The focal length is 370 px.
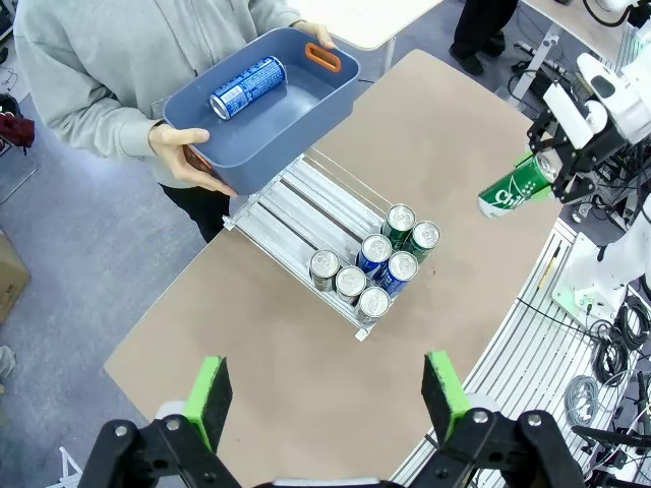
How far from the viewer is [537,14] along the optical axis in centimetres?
247.2

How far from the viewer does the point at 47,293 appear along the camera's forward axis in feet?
5.191

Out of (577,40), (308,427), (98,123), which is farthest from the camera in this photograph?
(577,40)

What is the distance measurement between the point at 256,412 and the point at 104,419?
4.267ft

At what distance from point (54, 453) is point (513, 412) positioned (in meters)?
2.073

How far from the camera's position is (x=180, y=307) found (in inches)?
28.18

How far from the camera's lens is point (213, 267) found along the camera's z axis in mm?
744

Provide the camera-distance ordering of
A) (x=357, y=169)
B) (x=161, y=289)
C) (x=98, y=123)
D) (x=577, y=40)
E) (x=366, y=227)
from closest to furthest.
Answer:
(x=98, y=123), (x=366, y=227), (x=357, y=169), (x=161, y=289), (x=577, y=40)

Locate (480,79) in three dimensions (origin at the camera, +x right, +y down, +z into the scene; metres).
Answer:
(1.021, -1.108, 2.109)

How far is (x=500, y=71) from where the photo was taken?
2.155m

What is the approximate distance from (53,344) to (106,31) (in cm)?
175.9

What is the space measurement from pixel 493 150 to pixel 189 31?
2.472 ft

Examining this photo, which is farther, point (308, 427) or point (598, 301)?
point (598, 301)

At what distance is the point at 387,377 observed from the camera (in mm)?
678

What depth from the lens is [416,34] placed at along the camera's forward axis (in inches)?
88.52

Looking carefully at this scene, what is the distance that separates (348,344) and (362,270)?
15.0cm

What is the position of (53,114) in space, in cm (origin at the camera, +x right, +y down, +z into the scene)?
(-45.6, -22.1, 45.9)

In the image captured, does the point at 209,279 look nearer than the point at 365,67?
Yes

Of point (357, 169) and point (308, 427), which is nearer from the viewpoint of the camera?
point (308, 427)

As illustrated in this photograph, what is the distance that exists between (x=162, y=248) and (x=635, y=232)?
6.085ft

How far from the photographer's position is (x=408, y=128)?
34.10 inches

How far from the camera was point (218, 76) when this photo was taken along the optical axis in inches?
21.63

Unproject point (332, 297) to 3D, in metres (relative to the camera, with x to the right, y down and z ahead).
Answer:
(0.011, 0.099, 0.711)
